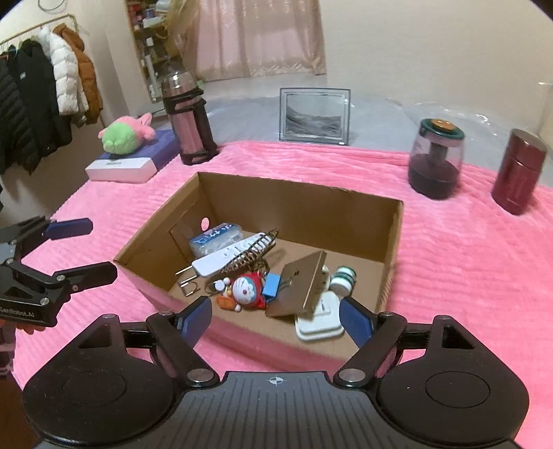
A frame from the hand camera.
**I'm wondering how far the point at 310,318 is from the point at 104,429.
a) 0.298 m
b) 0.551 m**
a

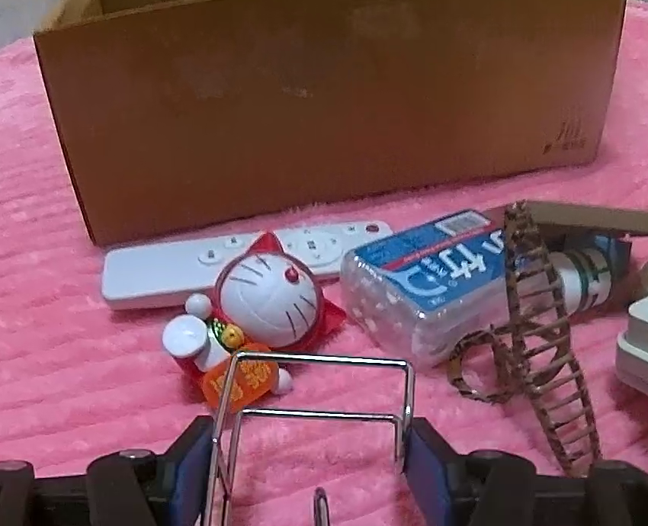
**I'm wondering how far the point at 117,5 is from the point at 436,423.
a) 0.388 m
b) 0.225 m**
a

